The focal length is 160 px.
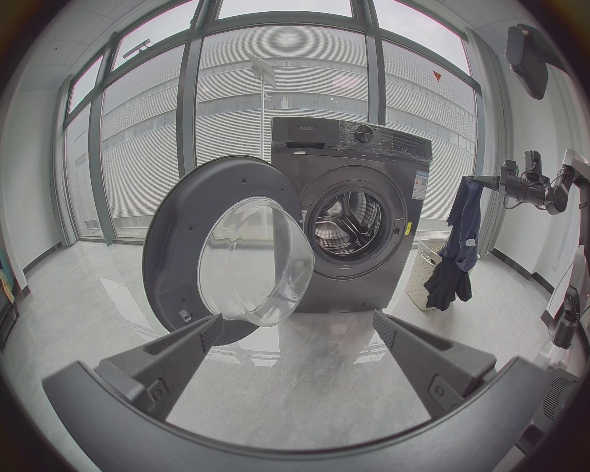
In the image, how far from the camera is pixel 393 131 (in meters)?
0.428

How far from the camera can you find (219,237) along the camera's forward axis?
264 millimetres

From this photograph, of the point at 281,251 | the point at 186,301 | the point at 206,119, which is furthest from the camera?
the point at 206,119

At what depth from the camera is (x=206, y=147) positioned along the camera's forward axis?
110.5 cm

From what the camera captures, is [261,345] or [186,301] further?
[261,345]

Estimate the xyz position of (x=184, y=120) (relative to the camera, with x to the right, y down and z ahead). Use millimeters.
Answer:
(-848, -870, 899)

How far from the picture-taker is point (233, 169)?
25.6 cm

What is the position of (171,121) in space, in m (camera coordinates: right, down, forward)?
(-1.034, -0.948, 0.937)

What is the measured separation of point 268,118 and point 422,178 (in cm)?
110.4

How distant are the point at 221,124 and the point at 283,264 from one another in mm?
1255

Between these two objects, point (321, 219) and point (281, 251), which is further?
point (321, 219)

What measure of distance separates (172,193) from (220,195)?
7.6cm

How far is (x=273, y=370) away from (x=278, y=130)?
838 millimetres

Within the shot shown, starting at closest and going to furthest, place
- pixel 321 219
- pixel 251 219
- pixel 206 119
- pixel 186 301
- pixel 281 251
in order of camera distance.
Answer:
pixel 186 301, pixel 251 219, pixel 281 251, pixel 321 219, pixel 206 119

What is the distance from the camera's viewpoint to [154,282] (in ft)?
0.608

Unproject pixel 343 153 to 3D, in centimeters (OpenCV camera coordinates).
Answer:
(15.2, -25.9, 46.3)

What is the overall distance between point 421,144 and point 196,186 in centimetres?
68.6

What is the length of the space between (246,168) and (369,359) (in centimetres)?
78.5

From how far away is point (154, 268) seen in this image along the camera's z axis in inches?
7.36

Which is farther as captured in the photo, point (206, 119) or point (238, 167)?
point (206, 119)

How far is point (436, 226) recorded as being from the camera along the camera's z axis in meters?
1.423

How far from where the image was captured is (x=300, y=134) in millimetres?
442

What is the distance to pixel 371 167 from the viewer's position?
0.480m
